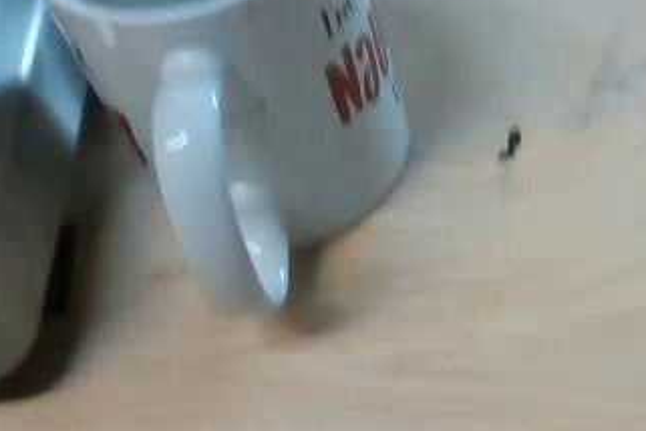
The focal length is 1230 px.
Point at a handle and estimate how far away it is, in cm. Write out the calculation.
Position in the image: (224, 214)
Opposite edges: (185, 49), (245, 302)
Apparent size = sqrt((245 - 185)^2 + (302 - 49)^2) = 260 px
Physical size: about 6.3 cm
Depth = focal length * physical size / apparent size = 1230 * 6.3 / 260 = 29.8 cm
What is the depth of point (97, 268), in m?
0.37
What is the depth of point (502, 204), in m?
0.36
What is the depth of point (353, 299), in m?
0.35
